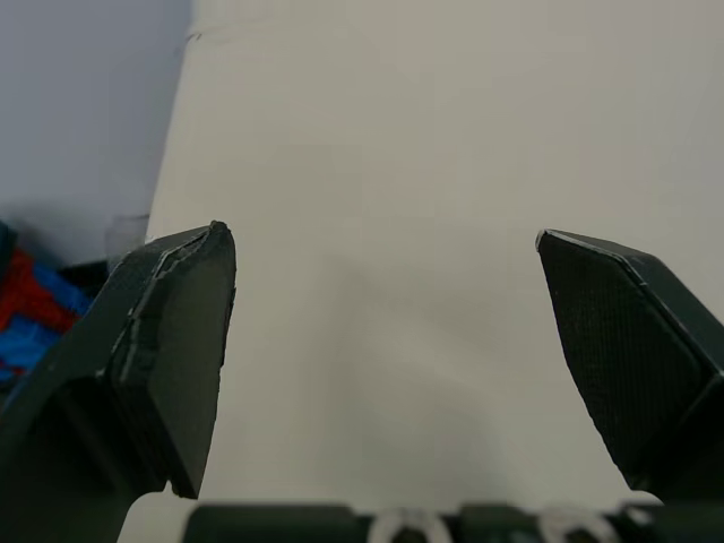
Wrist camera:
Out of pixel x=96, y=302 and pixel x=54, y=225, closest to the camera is pixel x=96, y=302.
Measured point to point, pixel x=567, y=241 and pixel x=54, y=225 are 0.962 meters apart.
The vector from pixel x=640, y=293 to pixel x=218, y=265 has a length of 0.071 meters.
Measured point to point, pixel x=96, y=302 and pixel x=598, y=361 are 0.080 meters apart.
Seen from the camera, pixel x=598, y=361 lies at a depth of 0.076 meters.
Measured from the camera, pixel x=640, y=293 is 0.065 meters away.
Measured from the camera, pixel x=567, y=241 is 0.087 meters away.
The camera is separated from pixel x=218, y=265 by 0.083 meters.
